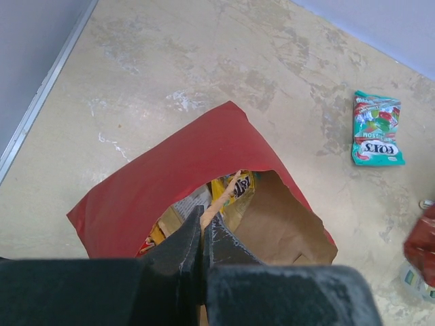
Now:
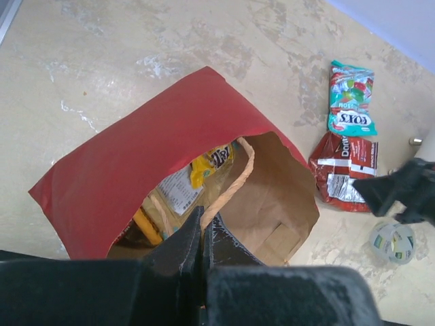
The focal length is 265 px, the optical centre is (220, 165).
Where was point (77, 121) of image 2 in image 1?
[112, 151]
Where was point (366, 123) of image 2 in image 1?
[393, 153]
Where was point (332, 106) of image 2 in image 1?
[356, 135]
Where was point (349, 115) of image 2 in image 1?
[374, 144]
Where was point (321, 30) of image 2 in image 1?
[344, 61]
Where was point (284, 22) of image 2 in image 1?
[307, 56]
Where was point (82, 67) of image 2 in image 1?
[118, 103]
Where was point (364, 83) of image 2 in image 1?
[390, 112]
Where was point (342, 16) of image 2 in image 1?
[365, 47]
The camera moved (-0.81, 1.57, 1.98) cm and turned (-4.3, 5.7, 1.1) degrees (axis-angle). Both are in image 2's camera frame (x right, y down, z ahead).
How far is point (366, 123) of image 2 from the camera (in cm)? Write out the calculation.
In image 1: (393, 153)
Lens distortion: small
With the camera's turn undone = (393, 153) rotated by (4.3, -5.7, -1.1) degrees = (358, 131)
Parallax in x = 358 - 366 = -8 px, too small to triangulate
Depth by eye ≈ 62.0 cm
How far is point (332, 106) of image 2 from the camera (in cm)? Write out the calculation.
In image 1: (356, 135)
Lens distortion: small
With the camera's turn undone = (356, 135) rotated by (4.3, -5.7, -1.1) degrees = (325, 114)
Parallax in y = 114 - 106 = 8 px, too small to triangulate
Depth by eye ≈ 59.6 cm
